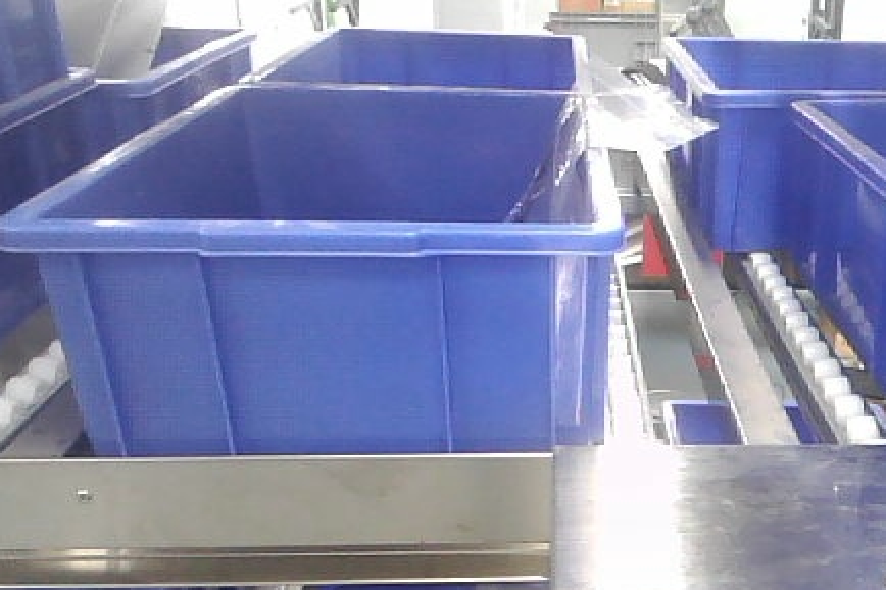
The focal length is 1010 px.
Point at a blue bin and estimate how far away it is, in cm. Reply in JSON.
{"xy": [299, 270], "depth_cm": 57.6}
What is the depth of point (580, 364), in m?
0.628
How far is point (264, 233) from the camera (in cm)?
55.4
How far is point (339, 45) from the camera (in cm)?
132.2
